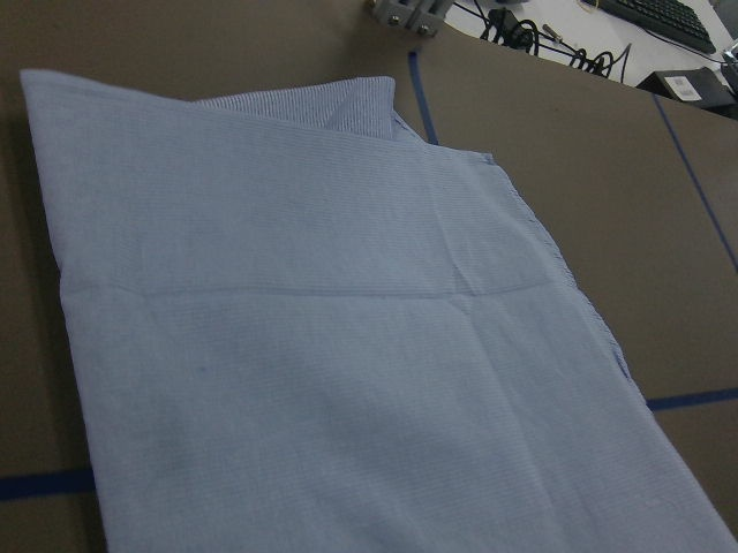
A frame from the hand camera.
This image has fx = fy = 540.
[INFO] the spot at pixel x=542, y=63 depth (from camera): 0.62 metres
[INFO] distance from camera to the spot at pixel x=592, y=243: 0.52 metres
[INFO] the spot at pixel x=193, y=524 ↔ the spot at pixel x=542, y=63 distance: 0.60 metres
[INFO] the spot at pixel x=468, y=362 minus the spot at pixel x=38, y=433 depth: 0.13 metres
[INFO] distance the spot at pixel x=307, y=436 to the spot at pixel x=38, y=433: 0.12 metres
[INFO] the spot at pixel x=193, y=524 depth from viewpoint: 0.24 metres
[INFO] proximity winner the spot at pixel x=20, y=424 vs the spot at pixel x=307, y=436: The spot at pixel x=20, y=424
